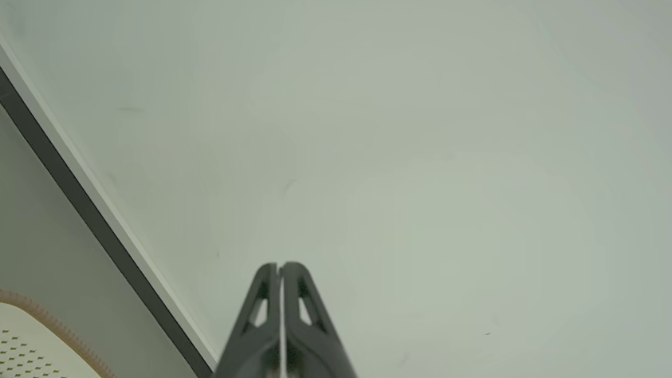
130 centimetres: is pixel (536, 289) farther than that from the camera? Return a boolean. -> false
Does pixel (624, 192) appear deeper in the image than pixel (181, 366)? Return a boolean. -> false
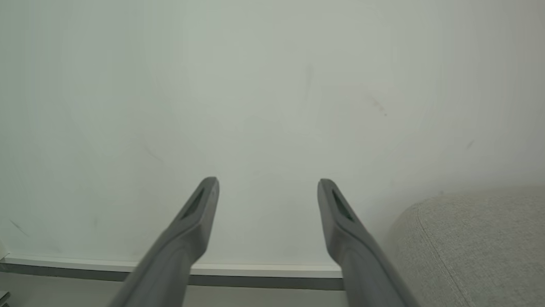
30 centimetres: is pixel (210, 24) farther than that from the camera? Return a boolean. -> true
